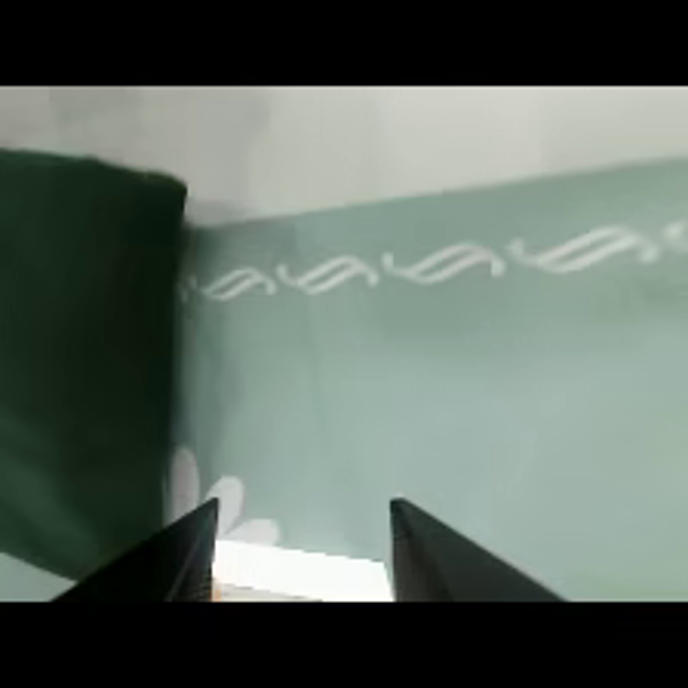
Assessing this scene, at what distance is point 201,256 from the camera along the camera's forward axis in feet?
0.791

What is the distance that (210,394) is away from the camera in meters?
0.259

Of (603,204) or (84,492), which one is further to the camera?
(84,492)

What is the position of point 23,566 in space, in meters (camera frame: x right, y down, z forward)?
(-0.134, 0.090, 0.342)

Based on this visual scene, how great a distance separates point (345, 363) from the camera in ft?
0.740

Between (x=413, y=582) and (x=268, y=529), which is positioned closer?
(x=413, y=582)

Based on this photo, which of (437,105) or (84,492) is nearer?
(437,105)

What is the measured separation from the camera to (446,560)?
5.92 inches

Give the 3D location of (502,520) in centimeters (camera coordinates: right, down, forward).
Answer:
(6.2, 4.2, 21.5)

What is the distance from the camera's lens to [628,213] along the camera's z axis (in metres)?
0.173

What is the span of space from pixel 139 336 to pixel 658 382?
0.173 m

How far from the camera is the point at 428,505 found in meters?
0.226

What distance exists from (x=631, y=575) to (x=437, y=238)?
0.361 ft

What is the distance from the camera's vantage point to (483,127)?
185 millimetres

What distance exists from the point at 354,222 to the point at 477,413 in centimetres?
6.7

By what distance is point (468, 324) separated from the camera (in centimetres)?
20.1

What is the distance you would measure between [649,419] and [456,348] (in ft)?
0.178

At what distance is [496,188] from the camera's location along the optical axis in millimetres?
187

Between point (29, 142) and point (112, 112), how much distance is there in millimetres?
43

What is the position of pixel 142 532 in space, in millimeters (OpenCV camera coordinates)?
(-65, 63, 294)

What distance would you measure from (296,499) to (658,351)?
0.128 meters
